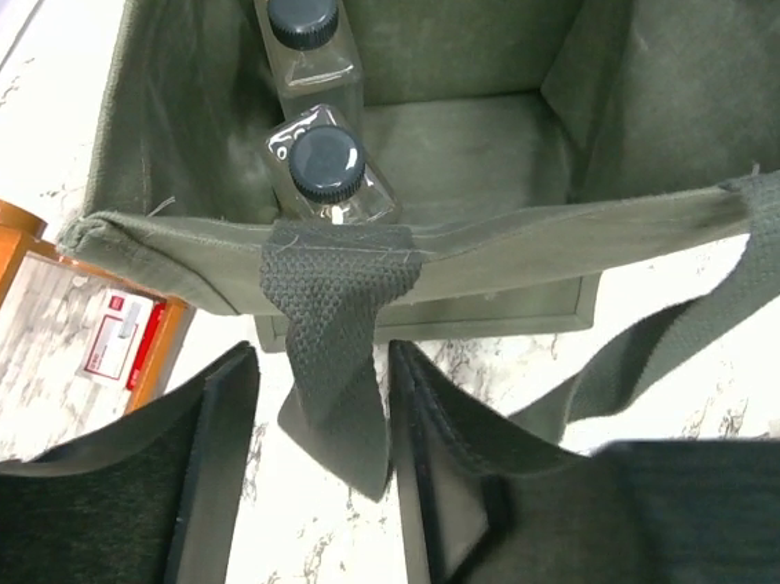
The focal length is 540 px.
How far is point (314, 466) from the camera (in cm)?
39.1
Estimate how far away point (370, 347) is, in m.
0.134
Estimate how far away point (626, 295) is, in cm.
41.1
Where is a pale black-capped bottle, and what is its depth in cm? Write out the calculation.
Position in the image: (302, 15)
Opposite edges: (270, 66), (355, 43)
Size in the image = sqrt((355 - 270)^2 + (66 - 43)^2) = 88 px
Actual size: about 4.7 cm
Distance from the camera = focal length * actual size / size in the image = 540 * 4.7 / 88 = 28.8 cm
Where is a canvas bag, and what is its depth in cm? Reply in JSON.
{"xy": [568, 102], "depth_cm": 38.2}
